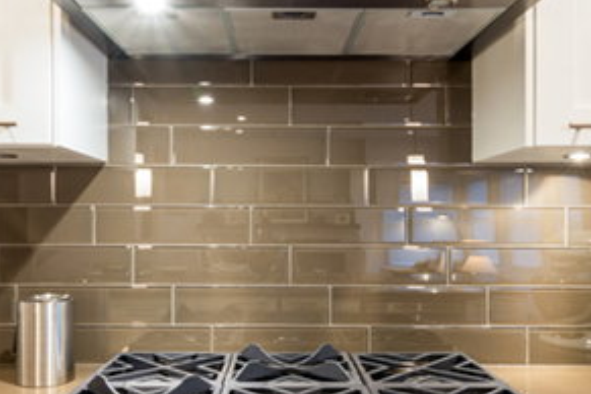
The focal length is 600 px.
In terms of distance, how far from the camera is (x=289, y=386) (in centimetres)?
123

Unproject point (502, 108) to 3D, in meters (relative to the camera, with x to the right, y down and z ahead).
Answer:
(0.47, -0.20, 1.37)

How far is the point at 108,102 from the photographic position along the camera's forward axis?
158 centimetres

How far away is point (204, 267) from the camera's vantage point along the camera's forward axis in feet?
5.16

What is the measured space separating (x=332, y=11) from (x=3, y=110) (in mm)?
700

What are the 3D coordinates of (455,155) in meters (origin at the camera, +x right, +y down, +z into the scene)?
(0.42, -0.11, 1.59)

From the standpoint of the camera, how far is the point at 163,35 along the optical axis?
1.42 m

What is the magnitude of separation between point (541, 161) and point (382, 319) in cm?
57

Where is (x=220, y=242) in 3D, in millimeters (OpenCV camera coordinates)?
(-200, 124, 1575)

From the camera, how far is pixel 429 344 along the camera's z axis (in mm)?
1568

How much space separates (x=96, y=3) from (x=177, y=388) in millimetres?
798

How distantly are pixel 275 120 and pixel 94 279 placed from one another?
0.64 metres

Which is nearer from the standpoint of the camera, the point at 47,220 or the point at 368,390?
the point at 368,390

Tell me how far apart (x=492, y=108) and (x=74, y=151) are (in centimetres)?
97

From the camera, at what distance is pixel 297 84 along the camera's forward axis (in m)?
1.59

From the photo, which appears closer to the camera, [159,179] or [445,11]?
[445,11]

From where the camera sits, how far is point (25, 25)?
1239 millimetres

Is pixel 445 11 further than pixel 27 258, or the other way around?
pixel 27 258

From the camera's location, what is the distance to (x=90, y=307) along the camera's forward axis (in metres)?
1.56

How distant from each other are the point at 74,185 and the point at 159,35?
46cm

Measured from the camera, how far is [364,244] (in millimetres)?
1579
